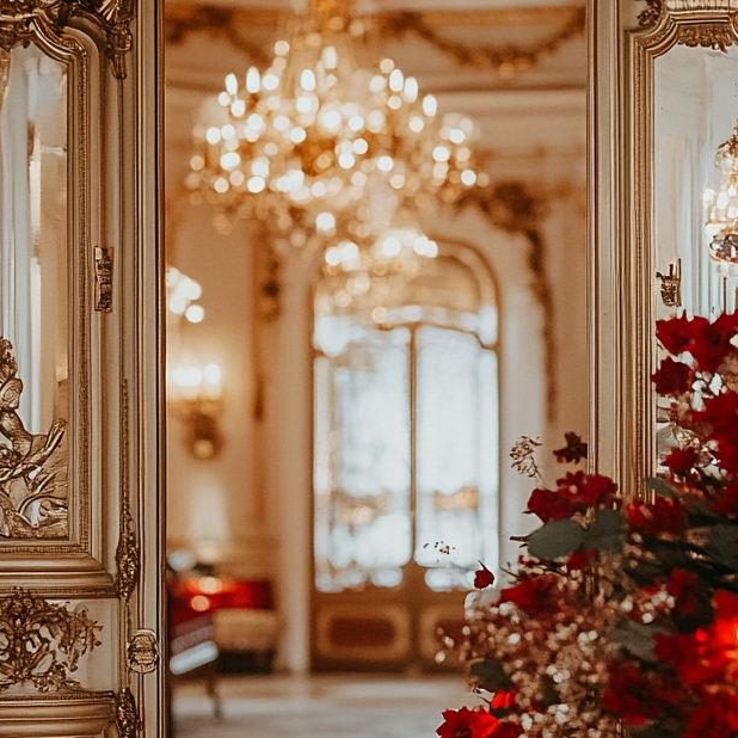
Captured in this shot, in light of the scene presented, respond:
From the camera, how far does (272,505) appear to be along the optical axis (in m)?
12.3

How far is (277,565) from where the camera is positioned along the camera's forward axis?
482 inches

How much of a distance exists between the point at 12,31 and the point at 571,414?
8.68 meters

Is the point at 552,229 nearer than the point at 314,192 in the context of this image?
No

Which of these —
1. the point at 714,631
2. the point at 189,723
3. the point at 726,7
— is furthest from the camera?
the point at 189,723

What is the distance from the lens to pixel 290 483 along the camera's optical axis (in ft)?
40.3

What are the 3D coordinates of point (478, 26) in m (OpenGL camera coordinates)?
(0.79, 2.47, -11.46)

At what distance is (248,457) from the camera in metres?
12.3

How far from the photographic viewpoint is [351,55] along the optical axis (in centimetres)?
874

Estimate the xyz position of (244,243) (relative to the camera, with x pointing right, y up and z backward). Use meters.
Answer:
(-0.97, 0.98, -12.32)

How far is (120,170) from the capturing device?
11.8 ft

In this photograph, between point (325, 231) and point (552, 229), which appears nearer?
point (325, 231)

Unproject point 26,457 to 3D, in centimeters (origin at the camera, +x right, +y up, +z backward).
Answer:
(-78, -20, -357)

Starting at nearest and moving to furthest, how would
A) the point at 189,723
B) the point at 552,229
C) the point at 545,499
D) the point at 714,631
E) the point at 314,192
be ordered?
the point at 714,631, the point at 545,499, the point at 314,192, the point at 189,723, the point at 552,229

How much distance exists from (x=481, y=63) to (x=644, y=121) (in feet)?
27.0

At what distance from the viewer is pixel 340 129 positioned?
8047 mm

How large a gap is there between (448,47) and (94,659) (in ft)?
28.2

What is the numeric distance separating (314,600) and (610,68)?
9.18m

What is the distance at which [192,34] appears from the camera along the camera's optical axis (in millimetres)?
11391

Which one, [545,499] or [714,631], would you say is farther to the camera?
[545,499]

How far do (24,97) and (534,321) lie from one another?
8.69 meters

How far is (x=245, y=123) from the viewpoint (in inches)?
326

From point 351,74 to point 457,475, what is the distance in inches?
183
